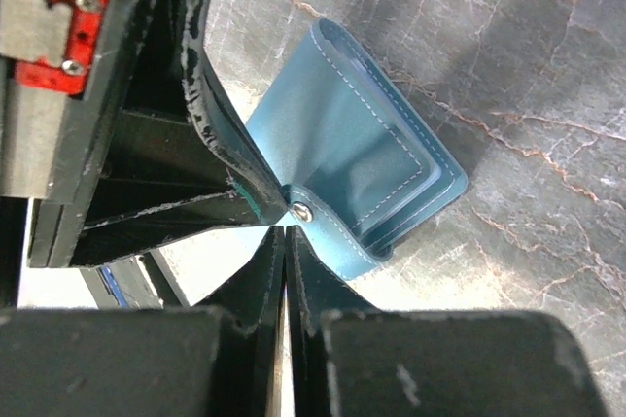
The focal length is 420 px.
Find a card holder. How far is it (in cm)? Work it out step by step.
Pixel: (362, 163)
Endpoints: (276, 79), (407, 231)
Size in pixels = √((407 - 276)² + (231 - 79)²) = 201 px
True size ≈ 6.8 cm
Distance = focal length · true size / size in pixels = 420 · 6.8 / 201 = 14.2 cm
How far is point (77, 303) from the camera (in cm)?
44.0
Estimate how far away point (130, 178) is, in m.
0.118
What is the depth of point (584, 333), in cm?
13.0
